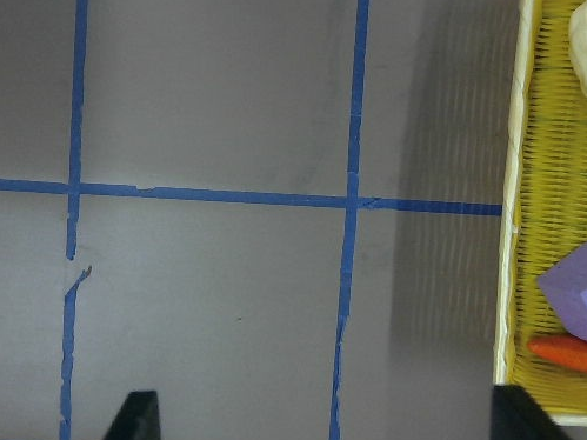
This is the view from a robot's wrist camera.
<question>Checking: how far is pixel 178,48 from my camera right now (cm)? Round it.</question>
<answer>~46 cm</answer>
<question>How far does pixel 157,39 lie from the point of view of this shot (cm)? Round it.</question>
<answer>~46 cm</answer>
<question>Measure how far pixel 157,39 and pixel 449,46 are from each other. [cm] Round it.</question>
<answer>~25 cm</answer>
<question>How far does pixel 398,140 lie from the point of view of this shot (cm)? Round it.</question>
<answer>~47 cm</answer>
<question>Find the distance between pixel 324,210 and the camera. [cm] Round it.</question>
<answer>~48 cm</answer>
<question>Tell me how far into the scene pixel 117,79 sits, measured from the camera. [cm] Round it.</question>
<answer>~47 cm</answer>
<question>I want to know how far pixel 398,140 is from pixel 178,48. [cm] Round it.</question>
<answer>~21 cm</answer>
